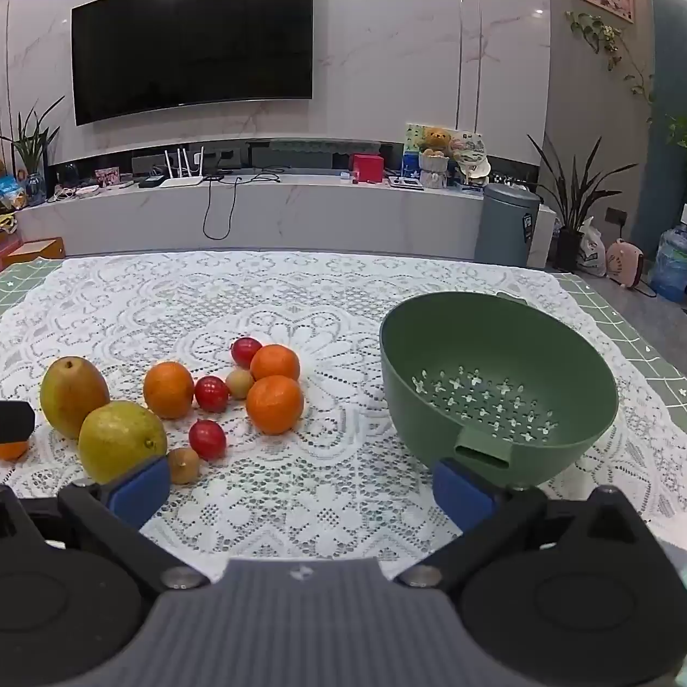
- Quick check: how far is the green colander bowl near (494,386) from the small orange near (274,401)? Answer in inches. Round it. Number only.
= 9
- Find the distance between the grey bin near (509,212) and the wall-mounted television near (138,52). Answer in inches. Round it. Number only.
= 73
- For my lab report, what is the width of the small orange near (274,401)? Answer in inches. Round it. Number only.
= 2
- quick check: the small orange near (274,401) or the green colander bowl closer to cam?
= small orange
- camera to the wall-mounted television near (138,52) distance pls
Answer in inches. Round it. Number only.
= 56
